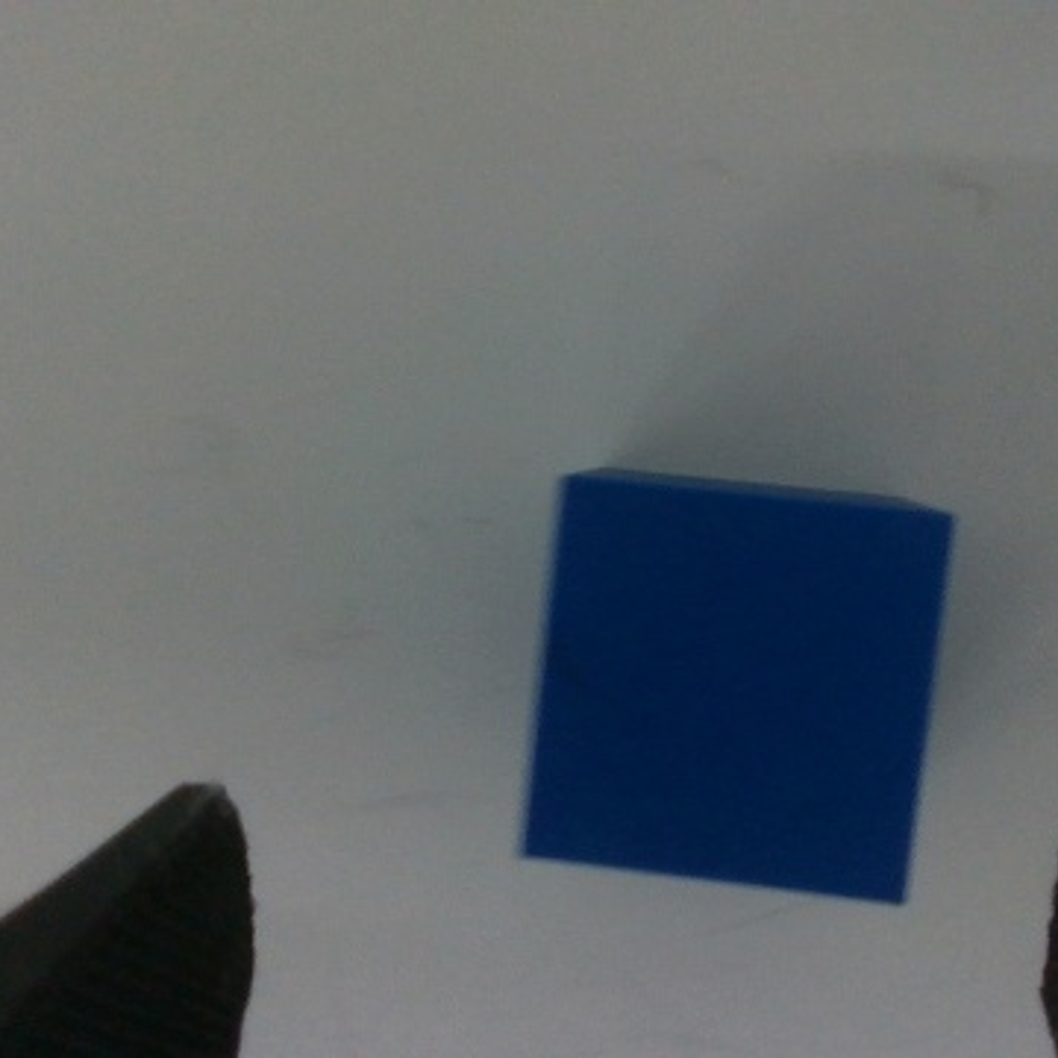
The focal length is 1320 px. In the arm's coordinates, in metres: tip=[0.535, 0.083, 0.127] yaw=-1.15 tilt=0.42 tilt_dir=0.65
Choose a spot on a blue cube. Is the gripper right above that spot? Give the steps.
Blue cube: at (739, 683)
Spot straight below the gripper: (662, 817)
Offset right in the picture ≈ 0.010 m
Offset up in the picture ≈ 0.017 m
Picture right, in the arm's axes = (cos(yaw), sin(yaw)) = (cos(-1.15), sin(-1.15)) = (0.408, -0.913)
Picture up, in the arm's axes = (-sin(yaw), cos(yaw)) = (0.913, 0.408)
Move = offset right × picture right + offset up × picture up = 0.010 × (0.408, -0.913) + 0.017 × (0.913, 0.408) = (0.020, -0.002) m
New position = tip + move = (0.535, 0.083) + (0.020, -0.002) = (0.555, 0.081) m
Length of the move = √(0.020² + (-0.002)²) = 0.02010 m
Lined up (within 0.02 m)? 0.02010 ≥ 0.02, so no
